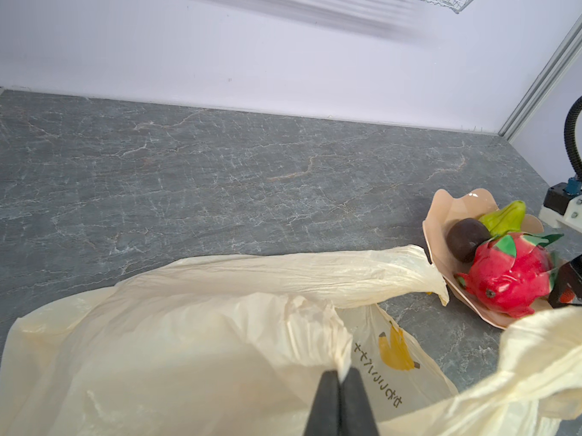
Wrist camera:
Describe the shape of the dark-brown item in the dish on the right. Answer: It is round like a ball.
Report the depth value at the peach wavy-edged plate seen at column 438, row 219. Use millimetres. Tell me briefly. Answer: Approximately 438 millimetres.
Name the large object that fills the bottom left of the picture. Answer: A cream-colored bag
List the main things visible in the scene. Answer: Cream bag, peach wavy-edged dish, red fruit, dark-brown round fruit, yellow-green fruit, grey surface, white wall, black gripper parts
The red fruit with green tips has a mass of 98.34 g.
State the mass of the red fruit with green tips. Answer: 98.34 g
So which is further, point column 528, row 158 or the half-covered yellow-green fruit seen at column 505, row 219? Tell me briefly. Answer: point column 528, row 158
